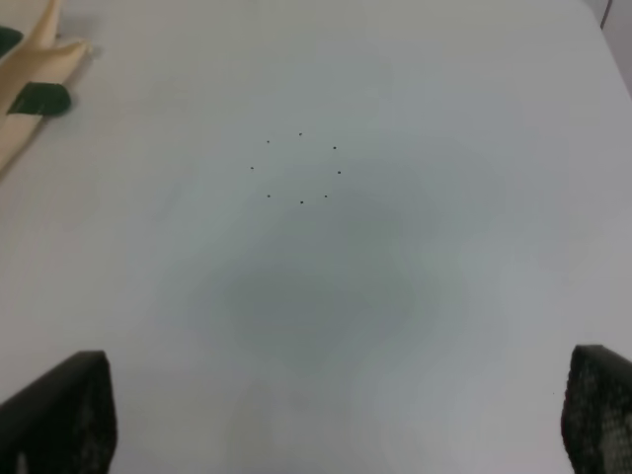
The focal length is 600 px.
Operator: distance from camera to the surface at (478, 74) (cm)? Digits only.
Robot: 60.0
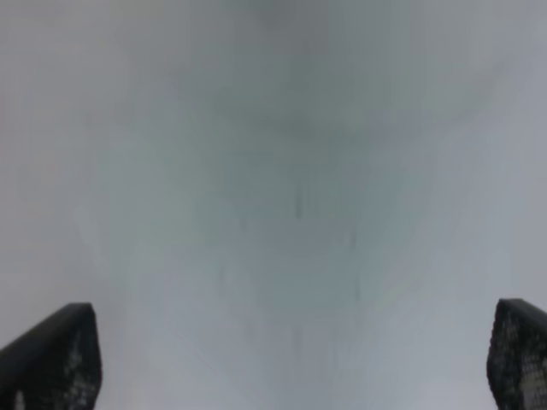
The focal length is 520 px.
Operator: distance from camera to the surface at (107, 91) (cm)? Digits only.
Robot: 25.2
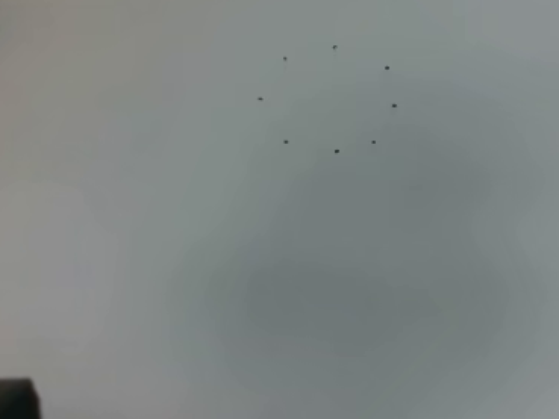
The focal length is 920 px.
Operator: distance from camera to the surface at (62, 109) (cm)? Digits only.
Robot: 51.1
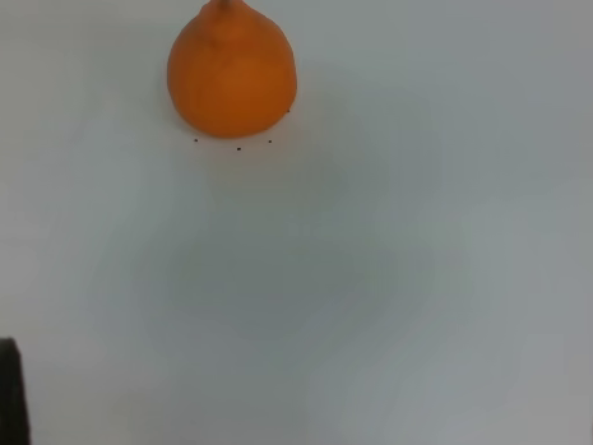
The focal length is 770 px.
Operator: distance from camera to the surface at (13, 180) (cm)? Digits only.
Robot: 45.5
